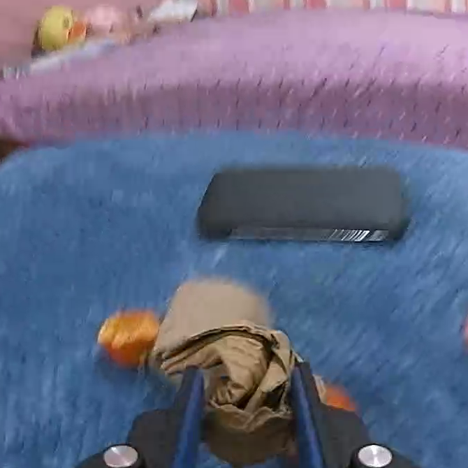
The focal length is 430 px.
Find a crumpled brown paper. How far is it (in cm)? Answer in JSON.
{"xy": [244, 385], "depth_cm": 11.8}
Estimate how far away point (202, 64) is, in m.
0.992
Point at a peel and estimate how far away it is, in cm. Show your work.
Position in the image: (128, 336)
Opposite edges: (119, 365), (133, 310)
Span in pixels = sqrt((133 - 119)^2 + (365 - 310)^2) = 57 px
Real span ≈ 3.1 cm
Distance from the camera = focal length * real span / span in pixels = 430 * 3.1 / 57 = 23.4 cm
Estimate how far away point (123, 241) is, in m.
0.324
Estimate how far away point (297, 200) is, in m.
0.312
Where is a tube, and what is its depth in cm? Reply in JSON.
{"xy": [216, 297], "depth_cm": 22.4}
